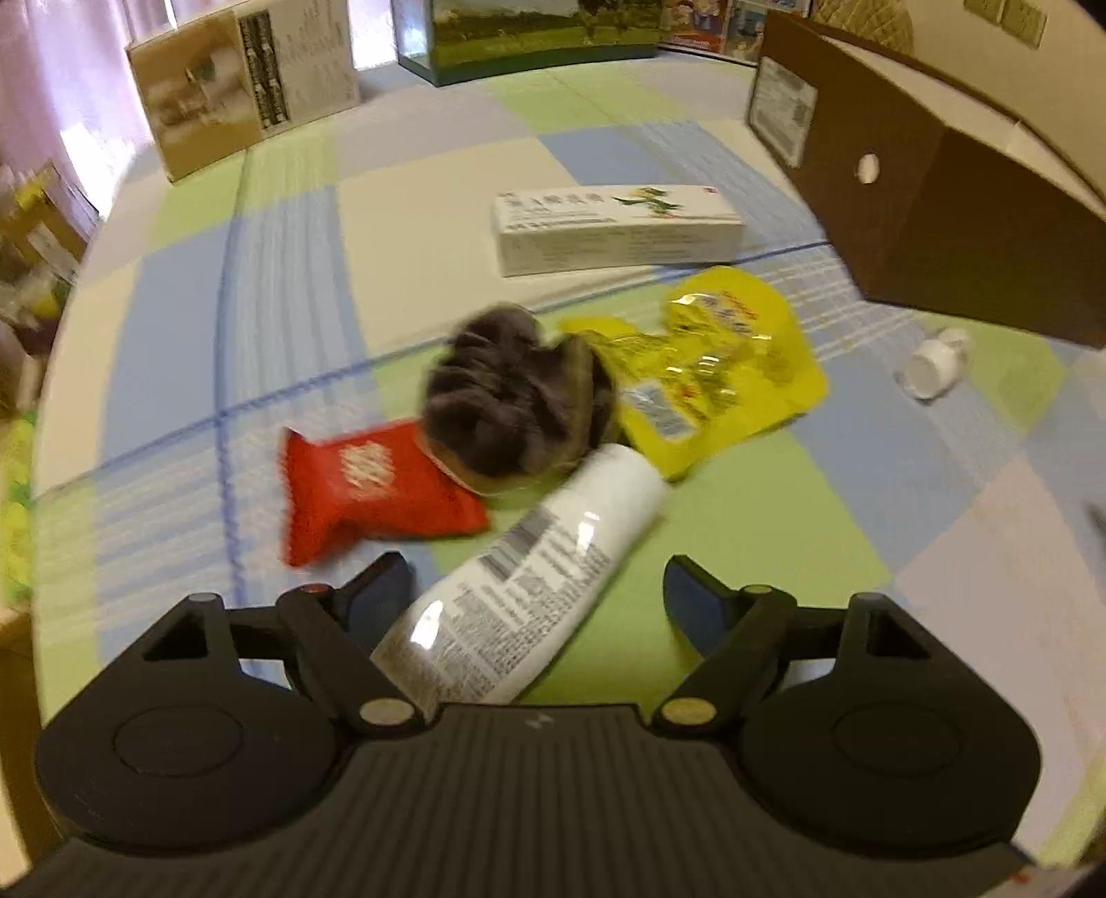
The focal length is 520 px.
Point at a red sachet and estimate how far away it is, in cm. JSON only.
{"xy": [374, 488], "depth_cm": 15.5}
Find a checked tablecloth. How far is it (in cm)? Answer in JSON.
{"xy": [277, 291], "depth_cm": 23.5}
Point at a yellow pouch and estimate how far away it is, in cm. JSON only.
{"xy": [719, 374], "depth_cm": 19.7}
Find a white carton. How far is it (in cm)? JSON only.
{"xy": [619, 228], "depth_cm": 22.8}
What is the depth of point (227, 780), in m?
0.041
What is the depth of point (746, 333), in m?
0.202
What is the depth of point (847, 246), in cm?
25.6
